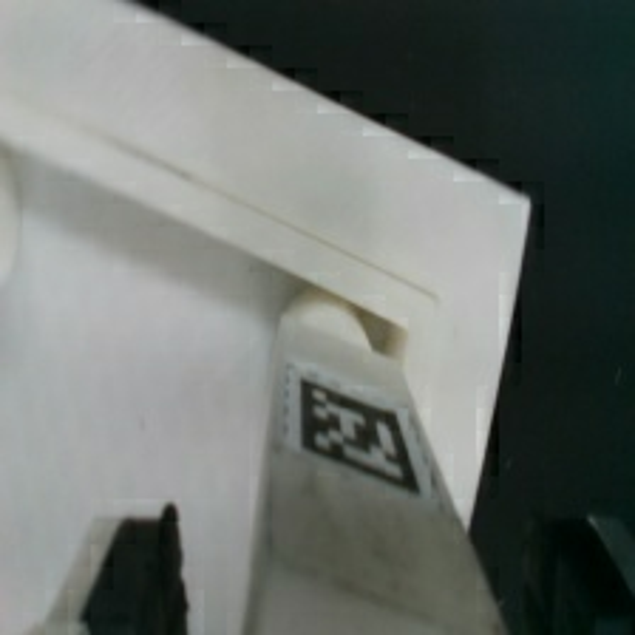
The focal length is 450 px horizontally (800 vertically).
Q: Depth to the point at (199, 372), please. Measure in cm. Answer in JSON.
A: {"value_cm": 14.9}
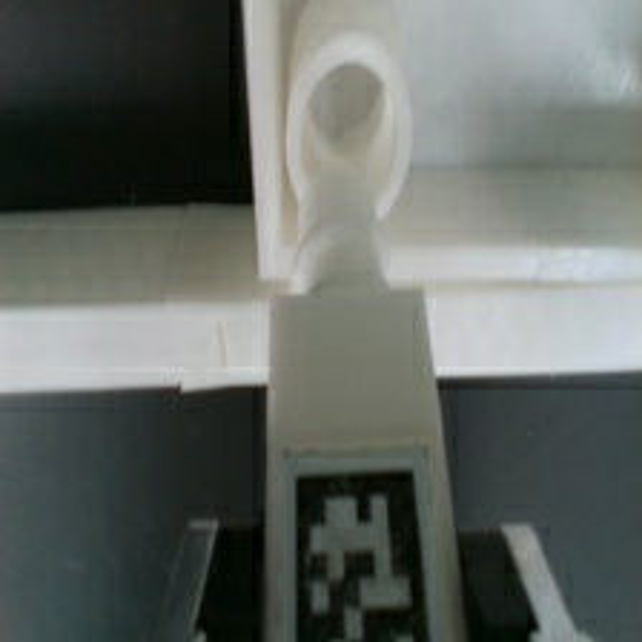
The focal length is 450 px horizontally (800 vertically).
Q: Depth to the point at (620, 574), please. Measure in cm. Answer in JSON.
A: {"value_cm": 26.0}
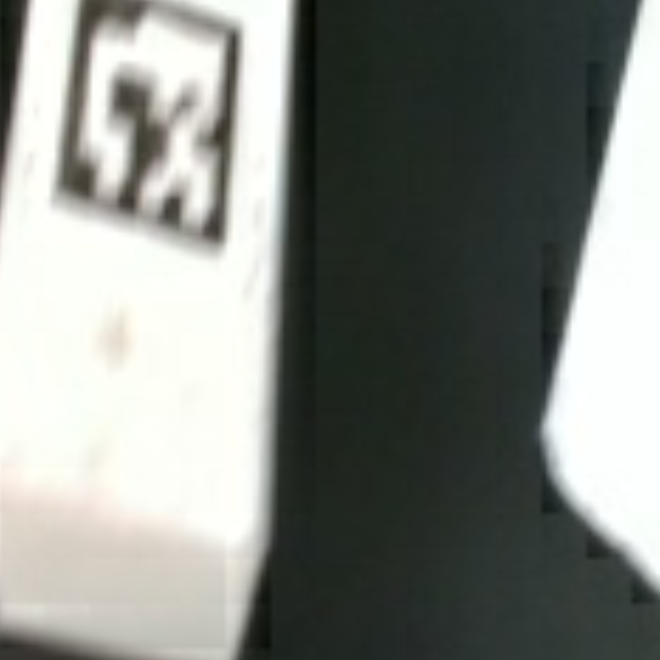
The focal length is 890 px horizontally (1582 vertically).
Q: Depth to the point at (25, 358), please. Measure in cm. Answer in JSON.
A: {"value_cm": 9.1}
